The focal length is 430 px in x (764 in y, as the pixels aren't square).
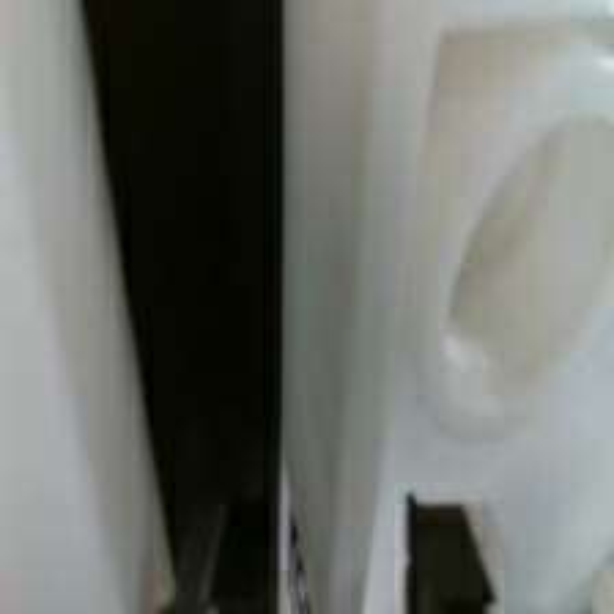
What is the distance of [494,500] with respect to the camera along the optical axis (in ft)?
0.424

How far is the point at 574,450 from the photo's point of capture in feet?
0.433

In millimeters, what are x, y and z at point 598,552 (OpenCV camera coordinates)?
(108, 53, 163)

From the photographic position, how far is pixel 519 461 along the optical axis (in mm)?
125

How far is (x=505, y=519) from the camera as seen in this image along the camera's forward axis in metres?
0.135

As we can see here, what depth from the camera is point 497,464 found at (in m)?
0.123

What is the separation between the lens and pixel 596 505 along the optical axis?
0.149 meters

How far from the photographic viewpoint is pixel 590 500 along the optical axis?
146 millimetres

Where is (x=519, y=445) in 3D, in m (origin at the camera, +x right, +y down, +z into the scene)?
(0.059, 0.023, 0.122)

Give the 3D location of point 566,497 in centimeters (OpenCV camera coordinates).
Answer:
(8.3, 3.6, 14.1)

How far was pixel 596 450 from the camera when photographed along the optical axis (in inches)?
5.35

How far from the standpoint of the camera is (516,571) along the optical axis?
0.489 feet

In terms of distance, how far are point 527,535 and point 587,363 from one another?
42 mm
